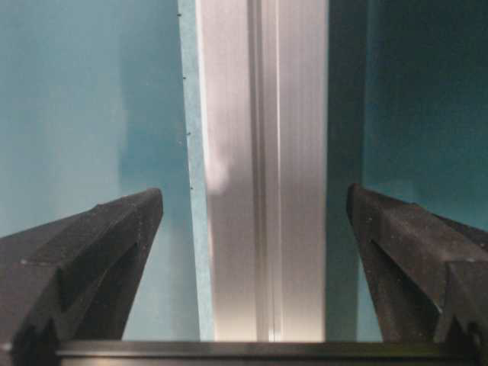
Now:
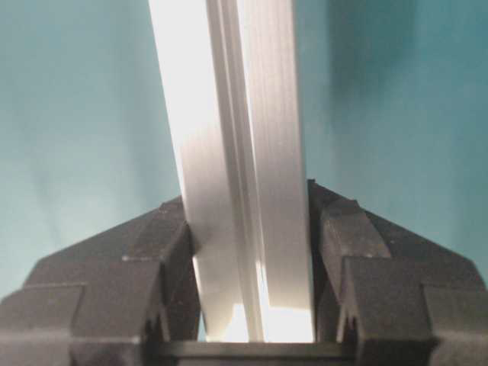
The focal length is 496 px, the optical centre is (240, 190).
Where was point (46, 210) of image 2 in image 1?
out of view
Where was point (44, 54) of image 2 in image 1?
out of view
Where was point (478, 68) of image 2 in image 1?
out of view
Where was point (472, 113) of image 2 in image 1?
out of view
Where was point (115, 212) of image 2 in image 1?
out of view
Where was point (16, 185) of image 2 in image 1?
out of view
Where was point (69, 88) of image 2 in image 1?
out of view
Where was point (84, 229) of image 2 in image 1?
out of view
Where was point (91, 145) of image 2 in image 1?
out of view
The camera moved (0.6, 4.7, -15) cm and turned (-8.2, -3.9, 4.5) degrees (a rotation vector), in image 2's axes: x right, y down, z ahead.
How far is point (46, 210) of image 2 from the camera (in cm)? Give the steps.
Match in image 1: out of view, so can't triangulate
Depth by eye ≈ 36.6 cm
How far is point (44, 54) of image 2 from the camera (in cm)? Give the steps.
Match in image 1: out of view, so can't triangulate
Depth by eye ≈ 31.8 cm
